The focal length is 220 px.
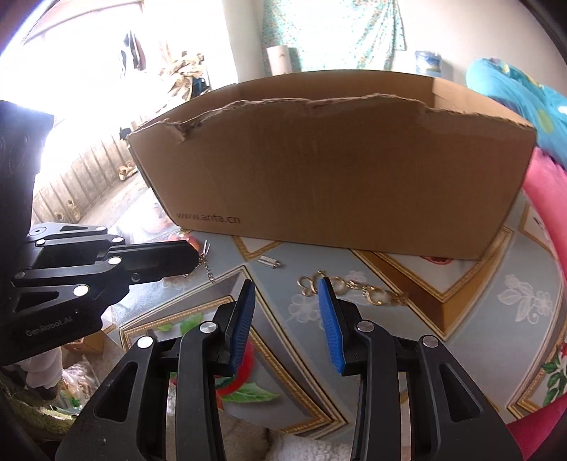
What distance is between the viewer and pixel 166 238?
0.644ft

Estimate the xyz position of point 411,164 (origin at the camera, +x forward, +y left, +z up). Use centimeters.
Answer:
(9.8, -6.4, 3.6)

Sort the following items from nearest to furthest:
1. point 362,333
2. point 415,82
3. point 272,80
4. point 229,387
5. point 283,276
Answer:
1. point 362,333
2. point 229,387
3. point 283,276
4. point 415,82
5. point 272,80

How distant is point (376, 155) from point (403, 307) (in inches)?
3.66

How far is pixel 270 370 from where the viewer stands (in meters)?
0.104

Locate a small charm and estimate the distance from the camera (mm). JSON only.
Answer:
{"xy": [208, 271], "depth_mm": 161}

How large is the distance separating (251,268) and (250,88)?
268 mm

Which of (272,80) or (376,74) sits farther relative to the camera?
(272,80)

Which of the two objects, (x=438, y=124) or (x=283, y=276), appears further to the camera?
(x=283, y=276)

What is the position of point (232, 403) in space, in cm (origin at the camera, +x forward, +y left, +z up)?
(9.0, 3.2, -9.4)

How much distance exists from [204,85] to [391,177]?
221.3 centimetres

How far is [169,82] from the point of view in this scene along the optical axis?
138.4cm

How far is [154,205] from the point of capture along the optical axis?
0.247m

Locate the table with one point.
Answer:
(495,319)

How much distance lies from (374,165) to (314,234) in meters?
0.073

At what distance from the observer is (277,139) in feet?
0.372

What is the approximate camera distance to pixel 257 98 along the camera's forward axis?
0.278 metres

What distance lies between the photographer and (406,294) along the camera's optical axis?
0.412 feet

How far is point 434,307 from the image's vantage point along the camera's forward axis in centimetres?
11.2
